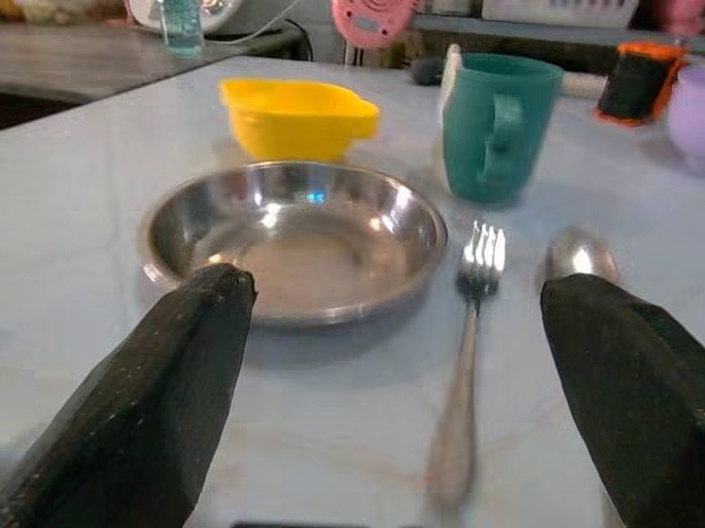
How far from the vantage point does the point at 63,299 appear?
0.784 ft

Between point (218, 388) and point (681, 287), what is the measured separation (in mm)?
278

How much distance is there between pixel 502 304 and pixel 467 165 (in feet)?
0.409

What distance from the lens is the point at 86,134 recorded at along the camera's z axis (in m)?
0.470

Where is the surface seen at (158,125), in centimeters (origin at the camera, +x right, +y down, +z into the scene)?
(-21.5, -14.6, 49.6)

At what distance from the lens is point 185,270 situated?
0.243 m

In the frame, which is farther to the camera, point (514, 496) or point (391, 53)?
point (391, 53)

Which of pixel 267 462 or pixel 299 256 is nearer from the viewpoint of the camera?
pixel 267 462

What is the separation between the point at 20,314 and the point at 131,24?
1.134m

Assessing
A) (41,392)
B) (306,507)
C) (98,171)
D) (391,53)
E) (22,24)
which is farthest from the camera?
(22,24)

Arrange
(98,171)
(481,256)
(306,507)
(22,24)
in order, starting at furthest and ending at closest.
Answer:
(22,24) → (98,171) → (481,256) → (306,507)

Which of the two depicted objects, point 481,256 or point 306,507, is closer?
point 306,507

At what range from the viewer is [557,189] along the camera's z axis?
14.33 inches

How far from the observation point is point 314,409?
183 mm

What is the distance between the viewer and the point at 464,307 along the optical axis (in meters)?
0.235

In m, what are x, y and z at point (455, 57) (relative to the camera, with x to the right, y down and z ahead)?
(0.070, -0.133, 0.296)

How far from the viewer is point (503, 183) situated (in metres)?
0.318

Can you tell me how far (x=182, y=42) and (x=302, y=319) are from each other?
0.780m

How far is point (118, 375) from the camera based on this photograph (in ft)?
0.198

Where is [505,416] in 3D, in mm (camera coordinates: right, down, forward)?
(63, 65, 180)

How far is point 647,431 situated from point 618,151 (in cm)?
46.0

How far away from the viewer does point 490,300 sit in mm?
239

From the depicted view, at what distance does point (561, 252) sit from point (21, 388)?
280mm
